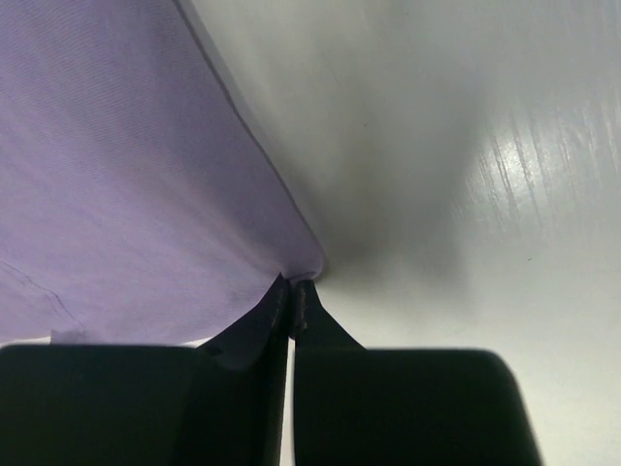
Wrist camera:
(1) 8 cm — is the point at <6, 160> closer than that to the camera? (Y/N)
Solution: N
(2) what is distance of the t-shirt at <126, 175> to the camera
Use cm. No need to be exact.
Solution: about 13 cm
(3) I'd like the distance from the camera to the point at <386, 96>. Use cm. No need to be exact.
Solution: about 10 cm
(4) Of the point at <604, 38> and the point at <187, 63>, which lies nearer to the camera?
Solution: the point at <604, 38>
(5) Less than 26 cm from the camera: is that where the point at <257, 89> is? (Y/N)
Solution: Y
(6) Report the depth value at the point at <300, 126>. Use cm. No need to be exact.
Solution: about 11 cm
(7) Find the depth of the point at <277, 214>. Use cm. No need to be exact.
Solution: about 13 cm
